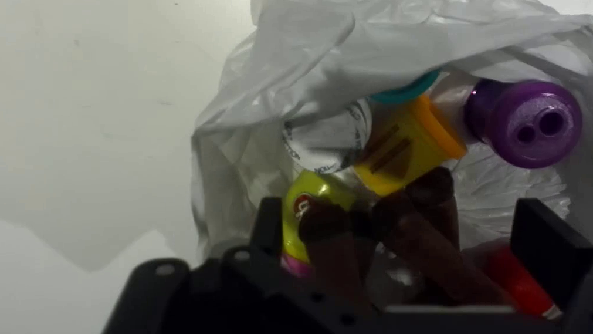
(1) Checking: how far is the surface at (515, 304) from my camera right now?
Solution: around 24.7 cm
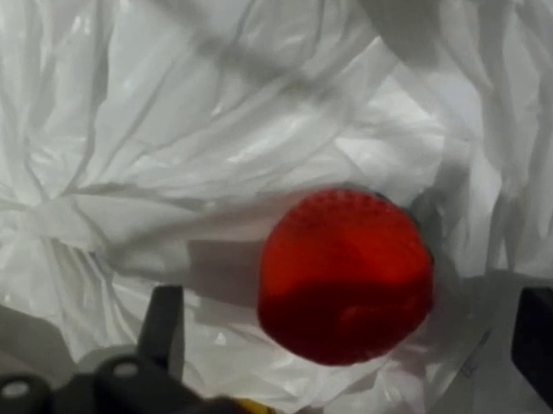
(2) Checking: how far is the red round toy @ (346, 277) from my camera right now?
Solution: around 15.1 cm
